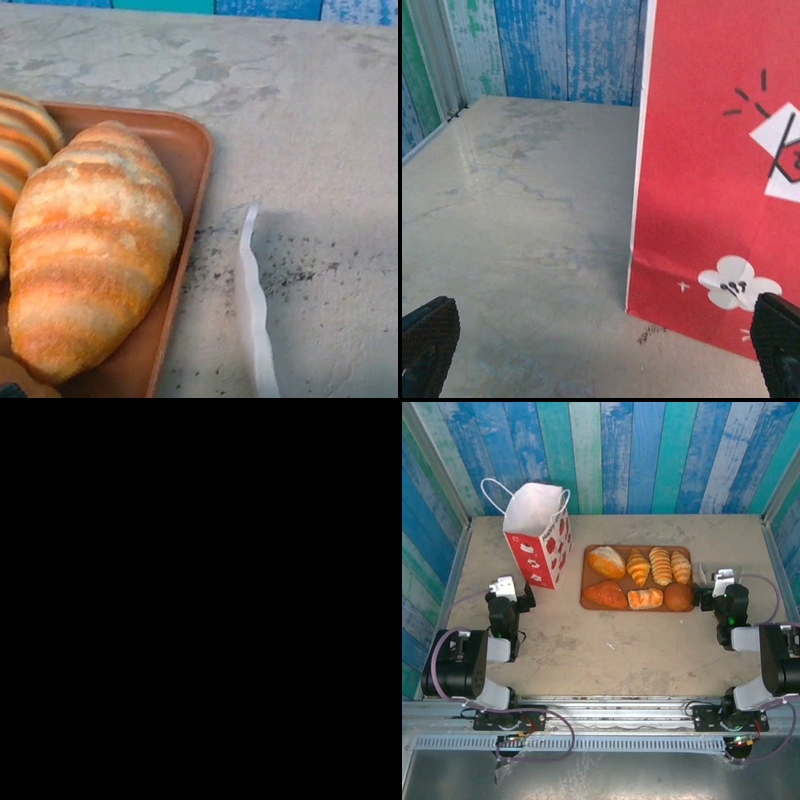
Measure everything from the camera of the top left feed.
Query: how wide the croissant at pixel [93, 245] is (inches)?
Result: 2.6 inches.
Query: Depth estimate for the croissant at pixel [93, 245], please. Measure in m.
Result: 0.169 metres.
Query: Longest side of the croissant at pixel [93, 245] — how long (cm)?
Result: 9.6 centimetres.
